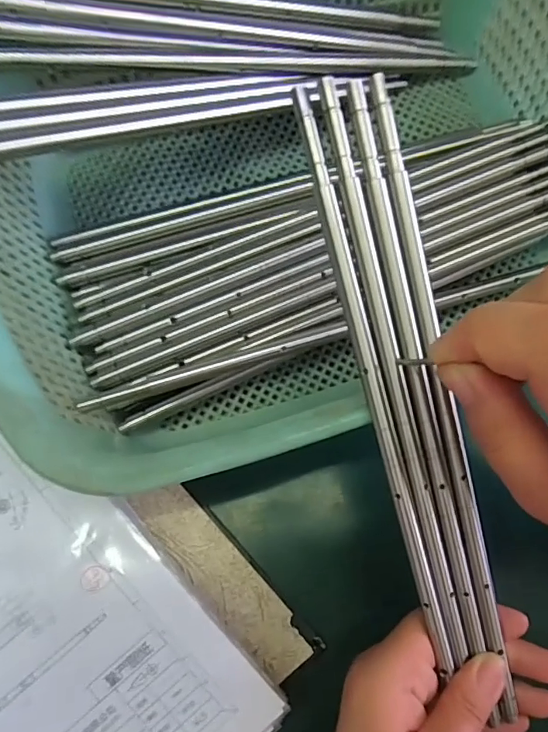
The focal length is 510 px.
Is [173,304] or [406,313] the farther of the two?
[173,304]

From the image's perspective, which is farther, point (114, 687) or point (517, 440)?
point (114, 687)

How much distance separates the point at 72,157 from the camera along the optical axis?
30.7 cm

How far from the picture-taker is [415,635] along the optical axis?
7.22 inches

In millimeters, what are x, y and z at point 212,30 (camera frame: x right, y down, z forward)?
(-22, -138, 270)

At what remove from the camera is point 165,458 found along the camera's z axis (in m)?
0.189

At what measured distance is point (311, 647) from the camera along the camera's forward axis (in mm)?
223

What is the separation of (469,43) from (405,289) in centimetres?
20.3

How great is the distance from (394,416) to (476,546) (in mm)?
64

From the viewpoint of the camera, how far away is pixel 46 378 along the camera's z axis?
0.221 meters

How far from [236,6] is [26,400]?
0.203 metres

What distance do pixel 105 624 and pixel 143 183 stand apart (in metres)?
0.219

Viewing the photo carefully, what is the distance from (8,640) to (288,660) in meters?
0.120

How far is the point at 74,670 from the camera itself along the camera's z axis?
0.203 m

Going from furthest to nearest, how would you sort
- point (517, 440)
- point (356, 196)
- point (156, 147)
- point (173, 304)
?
point (156, 147) → point (173, 304) → point (356, 196) → point (517, 440)

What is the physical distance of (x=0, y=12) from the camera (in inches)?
9.66

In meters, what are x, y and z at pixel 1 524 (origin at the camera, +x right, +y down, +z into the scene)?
(-0.114, 0.071, 0.225)

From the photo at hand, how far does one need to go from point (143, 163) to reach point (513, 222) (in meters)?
0.191

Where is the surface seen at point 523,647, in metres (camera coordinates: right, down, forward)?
(0.110, 0.123, 0.189)

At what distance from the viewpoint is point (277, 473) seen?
276mm

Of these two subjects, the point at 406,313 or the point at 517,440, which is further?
the point at 406,313

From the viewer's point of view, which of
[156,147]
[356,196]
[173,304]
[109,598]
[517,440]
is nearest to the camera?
[517,440]

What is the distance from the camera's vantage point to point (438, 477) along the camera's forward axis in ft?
0.606
